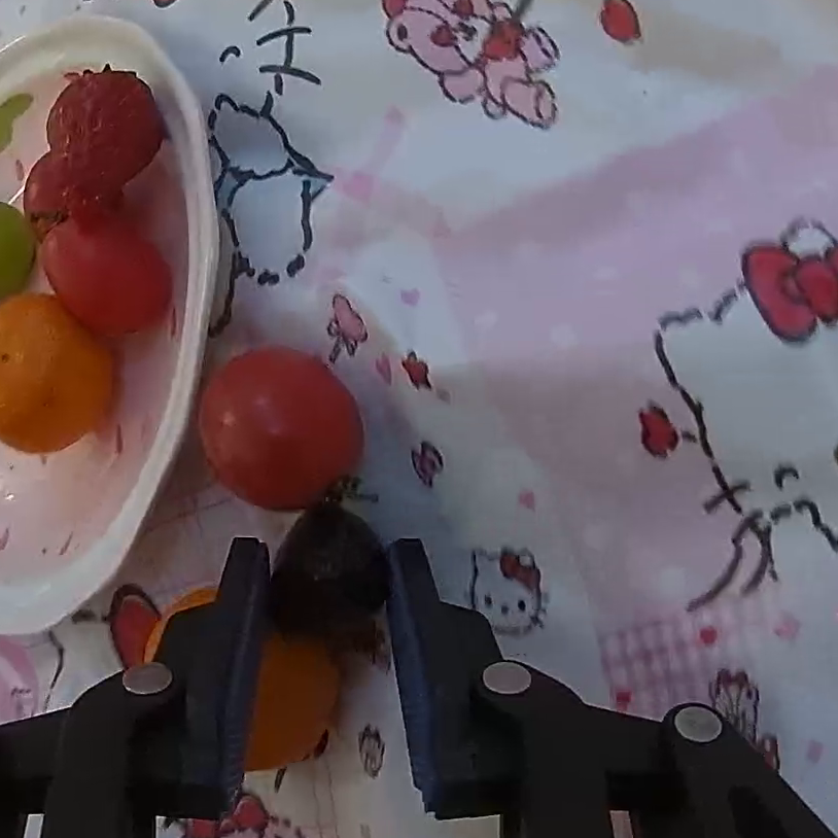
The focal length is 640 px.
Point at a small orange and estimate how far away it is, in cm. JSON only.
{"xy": [35, 372], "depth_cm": 15.1}
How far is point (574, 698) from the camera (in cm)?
7.3
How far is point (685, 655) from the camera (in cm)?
8.6
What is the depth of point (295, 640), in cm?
11.8
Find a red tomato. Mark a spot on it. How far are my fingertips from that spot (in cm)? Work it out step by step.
Where the fingertips would meet: at (332, 574), depth ≈ 12.9 cm
Red tomato: at (281, 427), depth ≈ 11.4 cm
Ahead = object depth - fingertip depth = 11.4 - 12.9 = -1.5 cm
Right of the fingertips ≈ -0.9 cm
Down from the fingertips ≈ -3.1 cm
Straight-line distance = √(ahead² + right² + down²) = √((-1.5)² + (-0.9)² + (-3.1)²) = 3.6 cm
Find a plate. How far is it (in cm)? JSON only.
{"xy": [12, 539], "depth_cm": 19.0}
